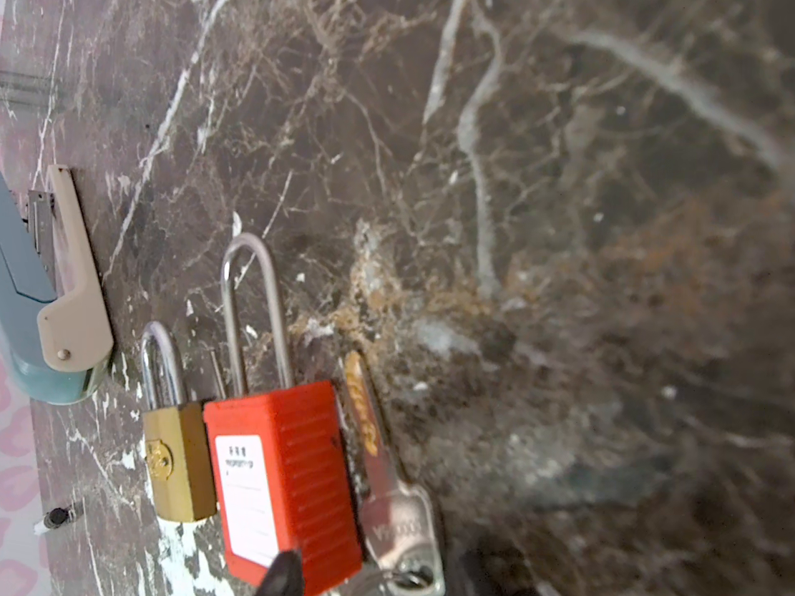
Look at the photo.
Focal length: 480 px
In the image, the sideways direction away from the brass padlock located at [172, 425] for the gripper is right.
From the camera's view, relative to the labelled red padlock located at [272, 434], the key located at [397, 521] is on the right.
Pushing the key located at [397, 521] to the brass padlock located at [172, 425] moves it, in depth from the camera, farther
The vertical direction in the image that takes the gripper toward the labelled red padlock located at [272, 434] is up.
